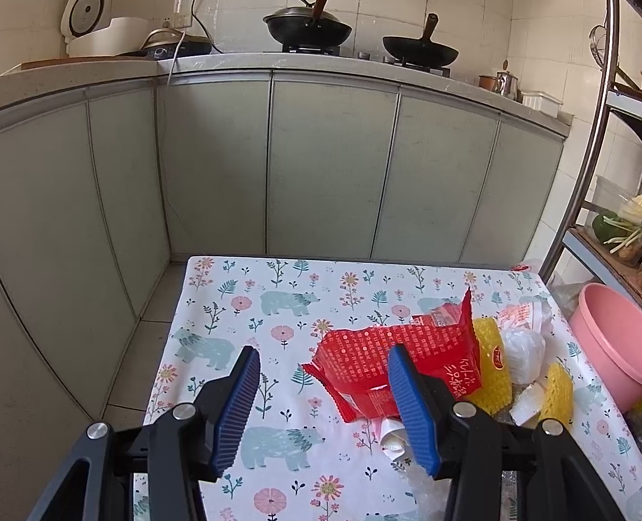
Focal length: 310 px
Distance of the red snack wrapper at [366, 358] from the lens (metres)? 0.188 metres.
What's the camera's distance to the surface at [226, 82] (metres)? 0.799 metres.
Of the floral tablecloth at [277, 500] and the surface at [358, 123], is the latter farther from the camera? Yes.
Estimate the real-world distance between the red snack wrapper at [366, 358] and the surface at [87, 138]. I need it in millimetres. 702 millimetres.
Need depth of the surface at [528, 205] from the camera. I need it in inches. 43.3 inches.
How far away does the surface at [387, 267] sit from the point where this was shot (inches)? 15.9 inches.
